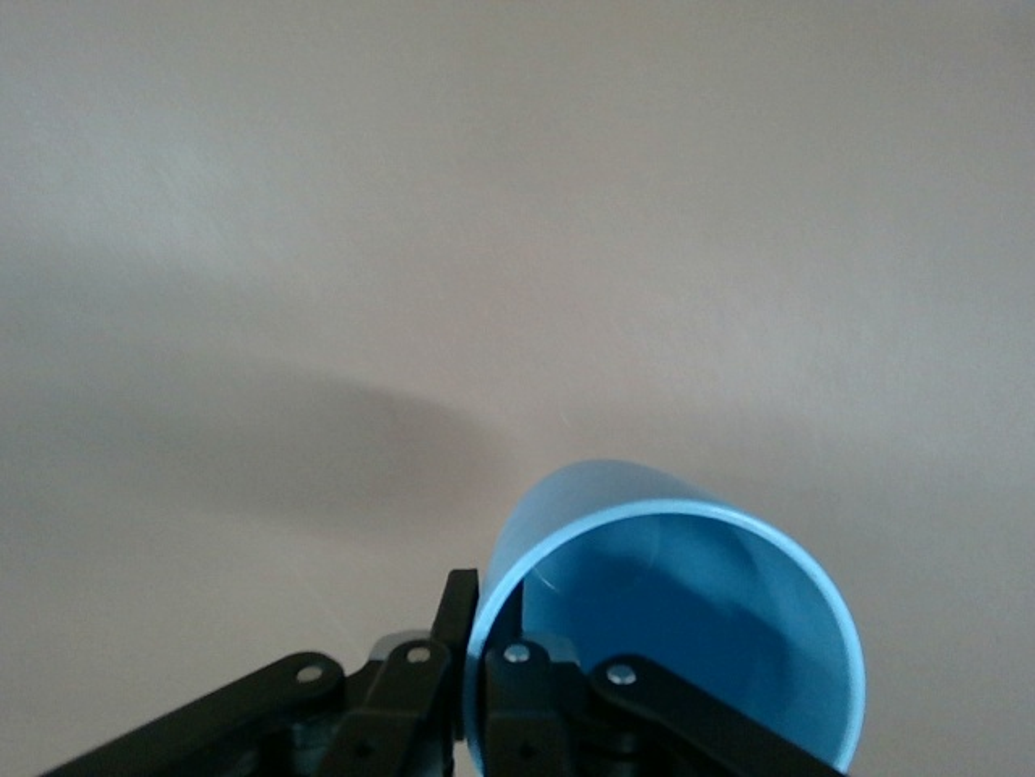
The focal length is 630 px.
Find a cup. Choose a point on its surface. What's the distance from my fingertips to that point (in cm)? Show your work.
Where the fingertips would meet: pixel (483, 632), depth ≈ 16.4 cm
Cup: pixel (634, 562), depth ≈ 22.8 cm
Forward = object depth − fingertip depth = 22.8 − 16.4 = 6.4 cm
Right of the fingertips ≈ 5.1 cm
Down from the fingertips ≈ -0.2 cm
Total distance = √(forward² + right² + down²) = √(6.4² + 5.1² + (-0.2)²) = 8.2 cm
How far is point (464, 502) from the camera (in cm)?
31.8
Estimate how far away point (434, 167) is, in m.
0.301
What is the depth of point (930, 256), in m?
0.322
